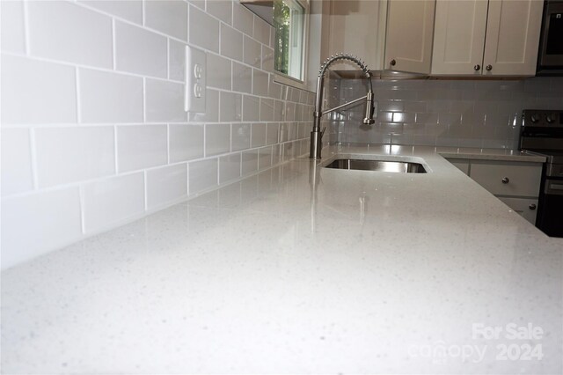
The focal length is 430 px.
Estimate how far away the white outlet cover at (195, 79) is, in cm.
93.3
